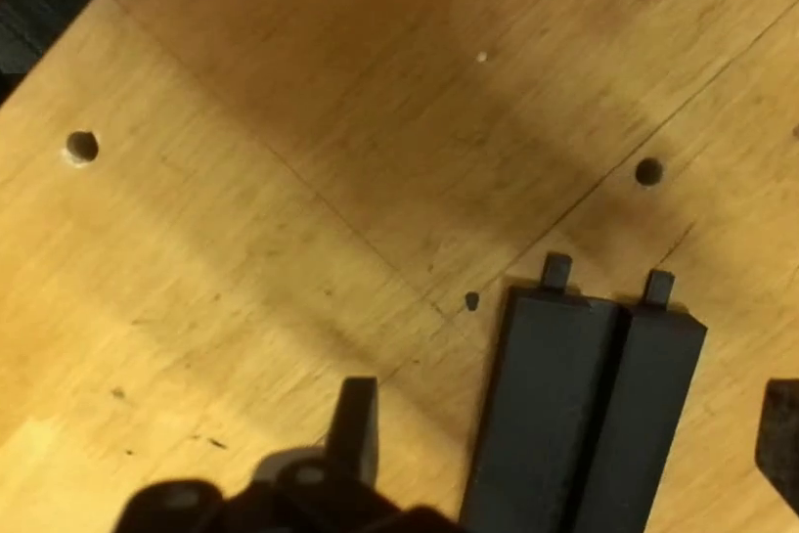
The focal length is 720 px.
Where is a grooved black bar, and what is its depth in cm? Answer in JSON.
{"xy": [665, 335], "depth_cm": 23.6}
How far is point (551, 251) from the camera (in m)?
0.237
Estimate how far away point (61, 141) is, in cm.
21.8
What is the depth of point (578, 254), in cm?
23.8
